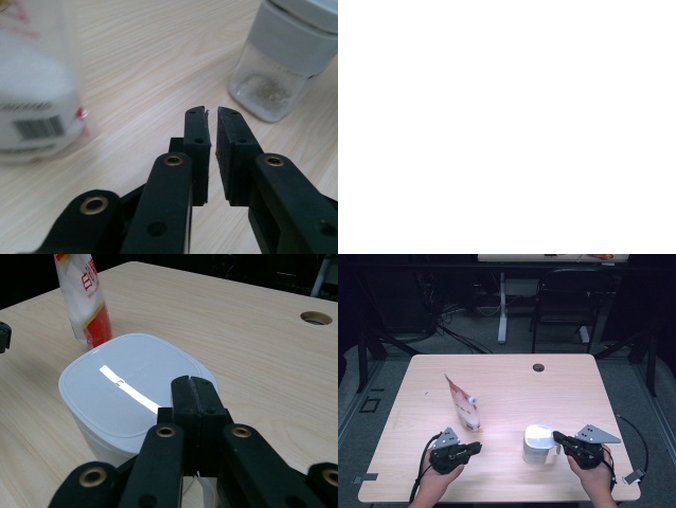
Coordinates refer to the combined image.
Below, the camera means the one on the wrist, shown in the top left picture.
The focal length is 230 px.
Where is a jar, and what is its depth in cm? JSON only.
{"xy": [289, 58], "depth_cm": 19.1}
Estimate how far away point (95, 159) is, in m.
0.187
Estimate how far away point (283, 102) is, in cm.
22.7
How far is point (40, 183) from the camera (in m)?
0.168
